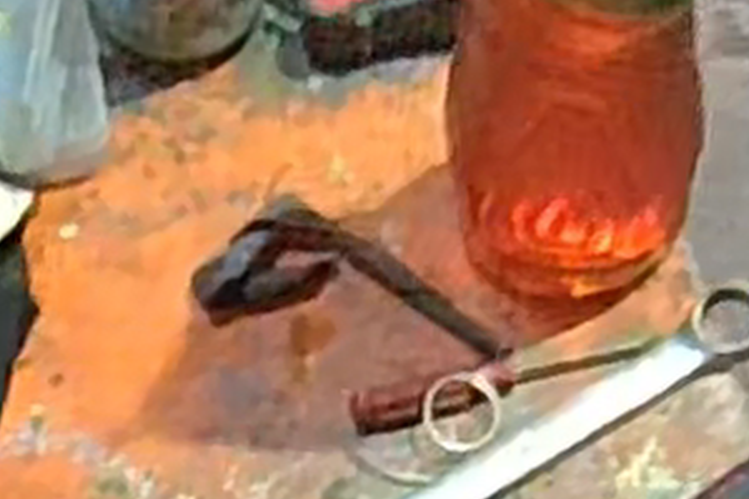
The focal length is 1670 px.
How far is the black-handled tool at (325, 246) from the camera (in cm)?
55.8
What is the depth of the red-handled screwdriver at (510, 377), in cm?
54.6
